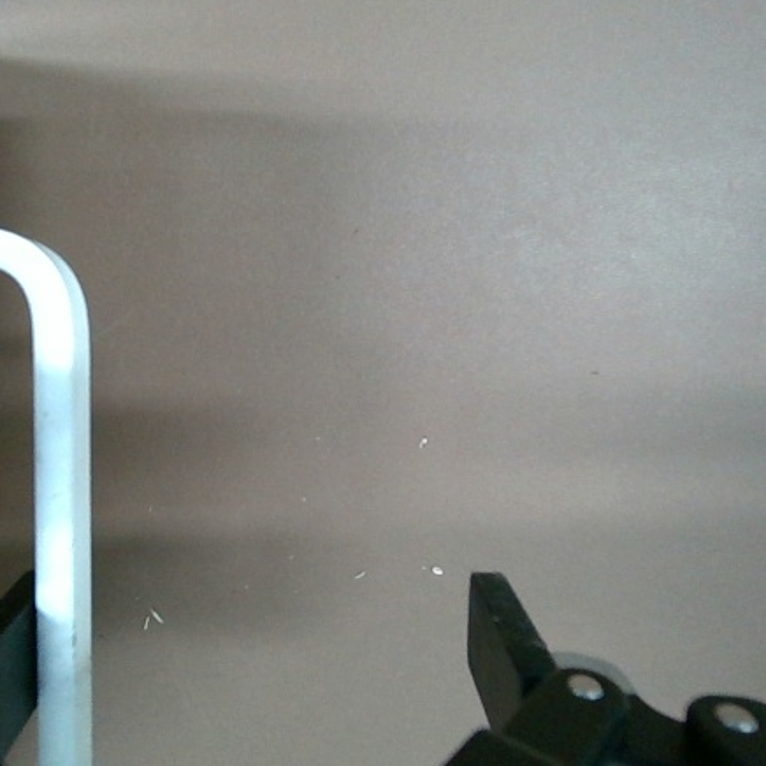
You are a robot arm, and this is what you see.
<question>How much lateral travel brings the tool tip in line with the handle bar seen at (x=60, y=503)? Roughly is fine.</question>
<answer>0.04 metres to the left.</answer>
